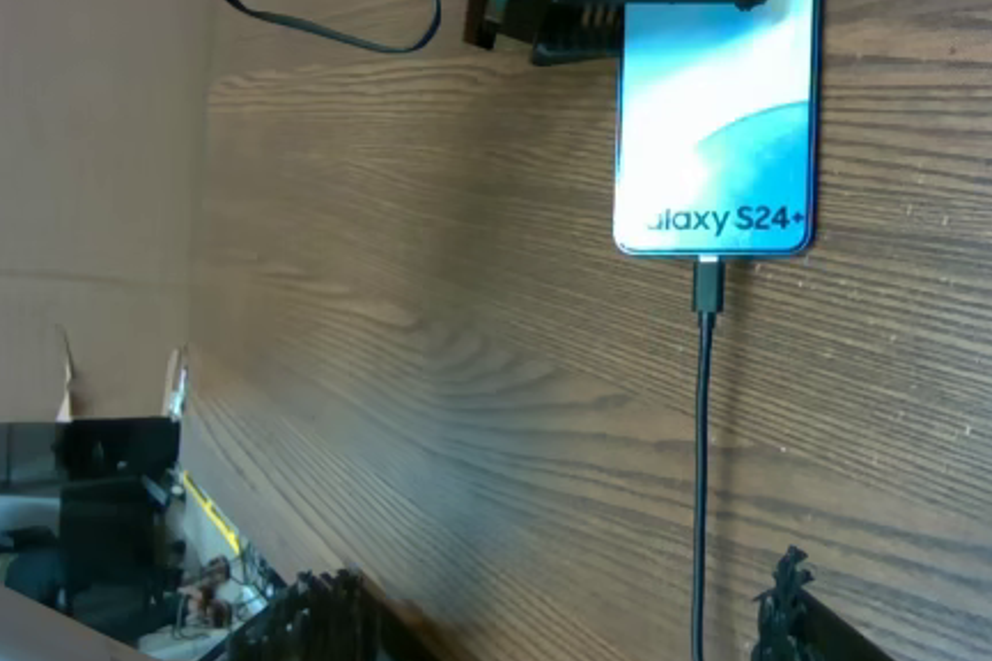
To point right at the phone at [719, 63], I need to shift 6 cm to the right and 5 cm up.
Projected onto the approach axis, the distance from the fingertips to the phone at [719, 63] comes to 24 cm.
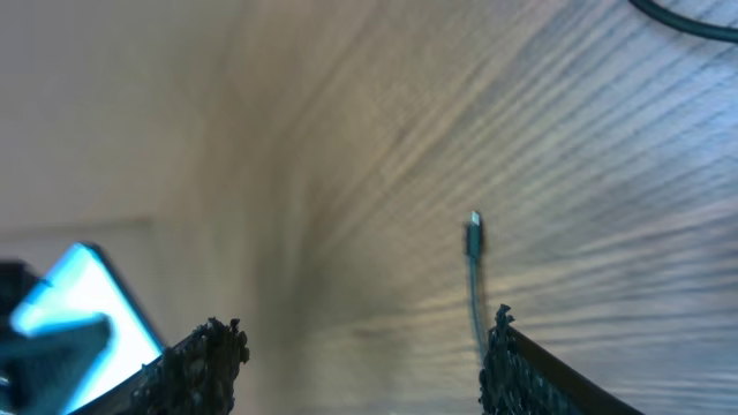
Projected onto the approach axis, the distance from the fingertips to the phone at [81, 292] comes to 11 cm.
